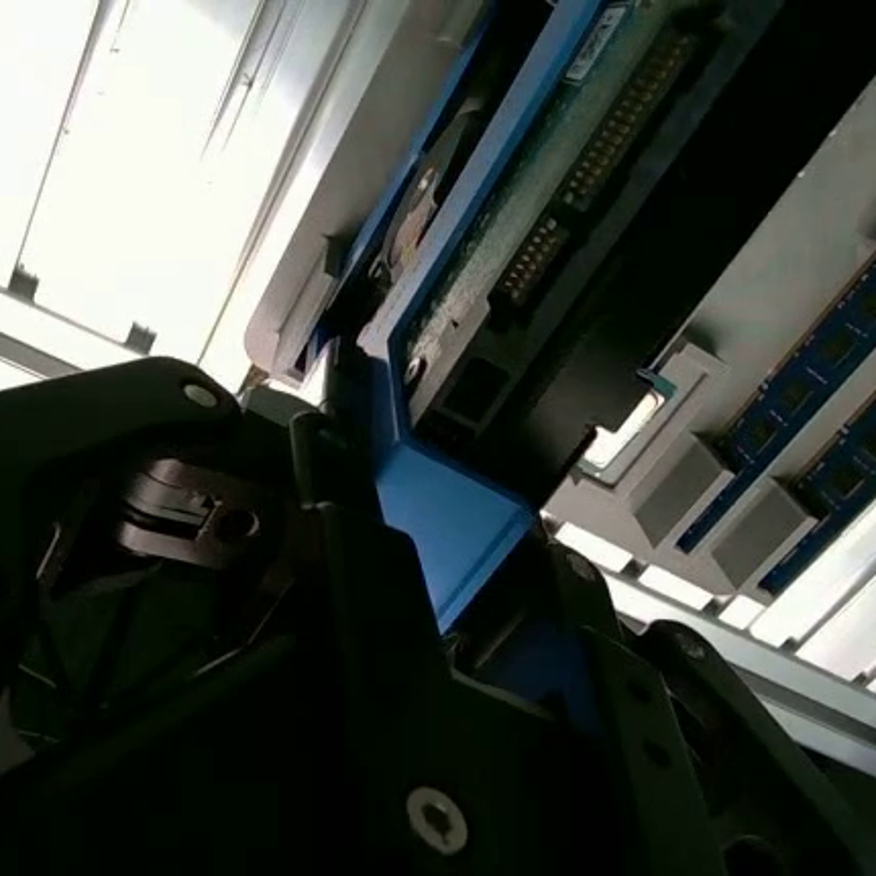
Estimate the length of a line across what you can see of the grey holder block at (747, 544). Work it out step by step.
Real span ≈ 3.5 cm
Edge pixels: (722, 570), (794, 498)
Apparent span = sqrt((794 - 722)^2 + (570 - 498)^2) = 102 px
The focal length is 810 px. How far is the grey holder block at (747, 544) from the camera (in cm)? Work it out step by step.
Distance = focal length * real span / apparent span = 810 * 3.5 / 102 = 27.8 cm
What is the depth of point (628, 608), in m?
0.317
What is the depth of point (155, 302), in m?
0.258
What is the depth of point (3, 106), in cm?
23.0
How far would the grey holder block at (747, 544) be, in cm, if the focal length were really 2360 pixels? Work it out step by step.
Distance = focal length * real span / apparent span = 2360 * 3.5 / 102 = 81.0 cm
